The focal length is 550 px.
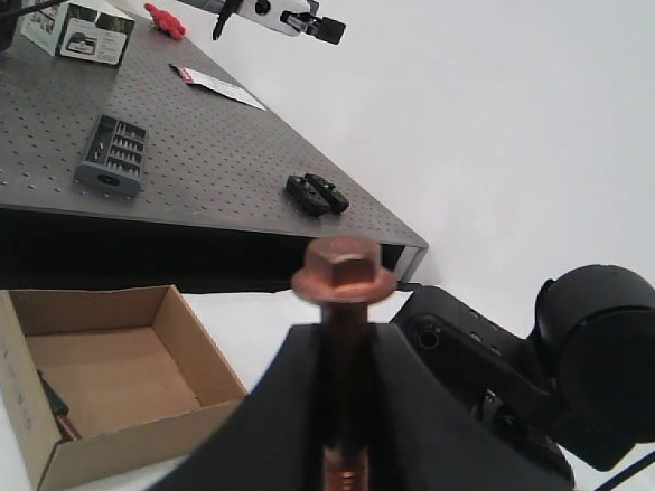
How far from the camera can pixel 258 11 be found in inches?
27.01

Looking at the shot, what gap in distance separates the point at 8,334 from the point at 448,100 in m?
0.768

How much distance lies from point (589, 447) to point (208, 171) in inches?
24.93

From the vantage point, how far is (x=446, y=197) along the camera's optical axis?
954 mm

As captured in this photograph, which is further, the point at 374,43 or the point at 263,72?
the point at 263,72

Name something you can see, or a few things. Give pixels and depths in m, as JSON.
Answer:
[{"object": "box", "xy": [99, 371], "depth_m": 0.464}, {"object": "copper bolt", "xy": [344, 276], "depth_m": 0.094}]

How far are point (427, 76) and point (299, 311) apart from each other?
0.531 m

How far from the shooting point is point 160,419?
39.0 cm

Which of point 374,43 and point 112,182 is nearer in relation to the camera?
point 112,182

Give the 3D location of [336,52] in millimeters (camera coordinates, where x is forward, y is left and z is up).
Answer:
(1158, -19, 413)

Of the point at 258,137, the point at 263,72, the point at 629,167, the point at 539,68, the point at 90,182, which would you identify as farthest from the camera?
the point at 263,72

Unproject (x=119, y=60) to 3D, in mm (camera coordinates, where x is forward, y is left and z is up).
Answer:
(1014, 384, 341)

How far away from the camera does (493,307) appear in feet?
2.902

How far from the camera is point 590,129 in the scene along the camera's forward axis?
2.547ft

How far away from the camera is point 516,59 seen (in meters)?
0.856

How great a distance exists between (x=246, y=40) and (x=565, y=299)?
1.296 m

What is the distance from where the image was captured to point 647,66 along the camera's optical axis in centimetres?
72.3

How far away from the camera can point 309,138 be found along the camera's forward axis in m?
1.223
